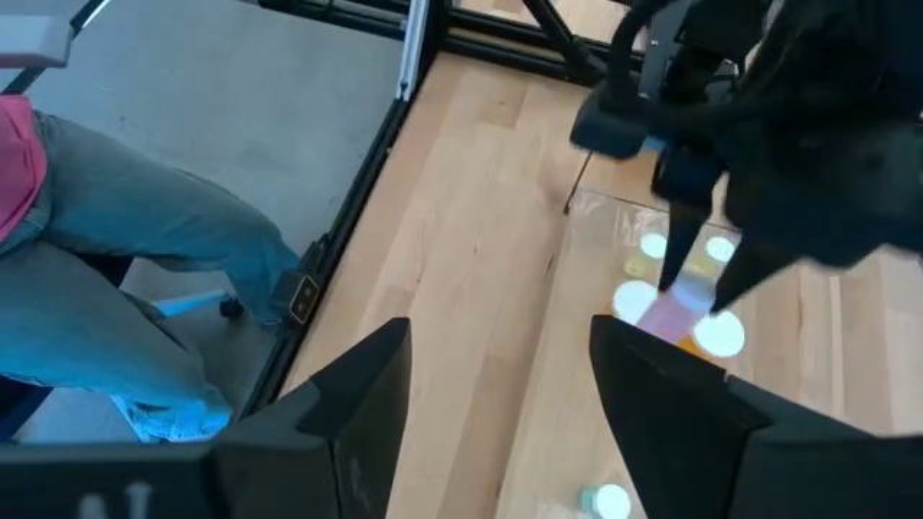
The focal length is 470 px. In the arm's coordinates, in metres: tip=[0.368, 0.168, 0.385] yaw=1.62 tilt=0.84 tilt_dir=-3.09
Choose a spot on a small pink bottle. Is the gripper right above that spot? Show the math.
Small pink bottle: pixel (681, 307)
Going straight down, the gripper lands at: (471, 459)
Offset right in the image ≈ 0.113 m
Offset up in the image ≈ 0.062 m
Image right, in the arm's axes = (cos(yaw), sin(yaw)) = (cos(1.62), sin(1.62)) = (-0.049, 0.999)
Image up, in the arm's axes = (-sin(yaw), cos(yaw)) = (-0.999, -0.049)
Move = offset right * image right + offset up * image up = 0.113 * (-0.049, 0.999) + 0.062 * (-0.999, -0.049) = (-0.067, 0.110) m
New position = tip + move = (0.368, 0.168) + (-0.067, 0.110) = (0.301, 0.278) m
Distance to move = sqrt((-0.067)^2 + 0.110^2) = 0.129 m
Lined up (within 0.02 m)? 0.129 >= 0.02, so no
